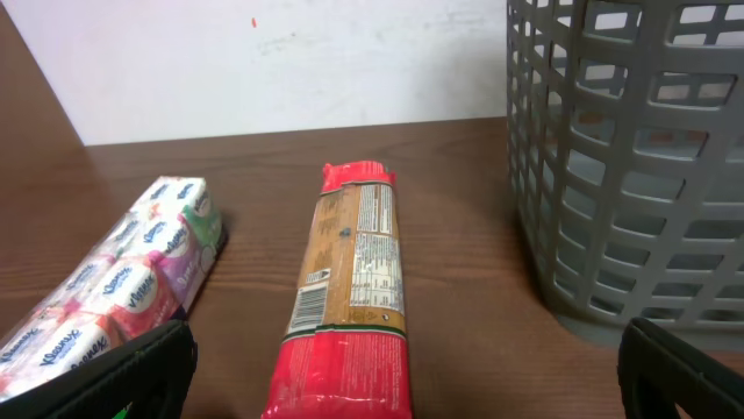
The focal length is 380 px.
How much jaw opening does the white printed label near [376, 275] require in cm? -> 3.9
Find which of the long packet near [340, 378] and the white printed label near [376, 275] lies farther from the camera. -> white printed label
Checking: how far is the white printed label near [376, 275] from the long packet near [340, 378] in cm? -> 8.8
